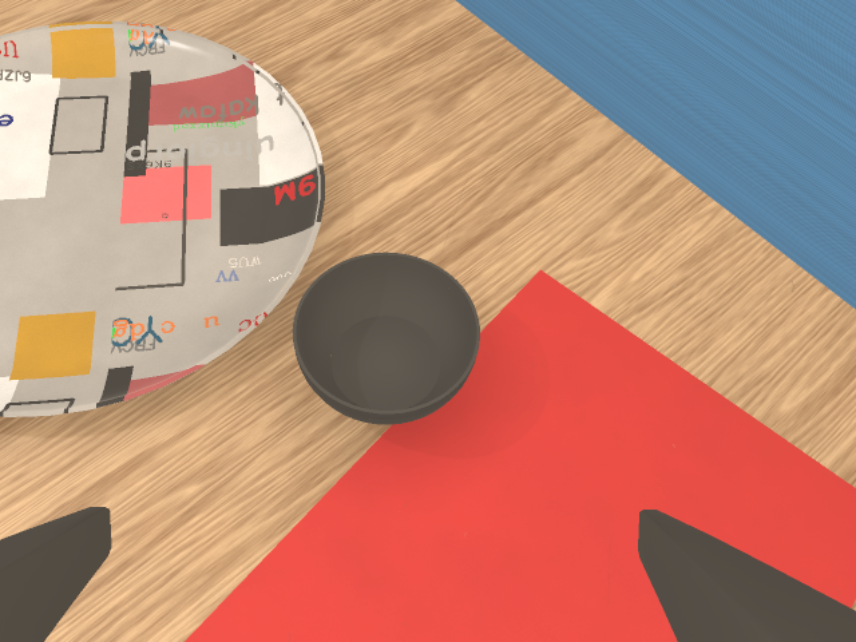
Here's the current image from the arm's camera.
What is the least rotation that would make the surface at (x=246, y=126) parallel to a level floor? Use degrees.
Roughly 17°.

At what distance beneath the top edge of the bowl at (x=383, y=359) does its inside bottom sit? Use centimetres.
Roughly 3.2 cm.

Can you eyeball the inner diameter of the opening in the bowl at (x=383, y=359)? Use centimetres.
Roughly 8.1 cm.

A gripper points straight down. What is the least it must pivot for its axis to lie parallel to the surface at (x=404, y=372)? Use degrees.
Roughly 90°.

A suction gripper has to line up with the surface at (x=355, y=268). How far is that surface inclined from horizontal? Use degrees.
Roughly 84°.

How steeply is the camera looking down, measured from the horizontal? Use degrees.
Roughly 59°.

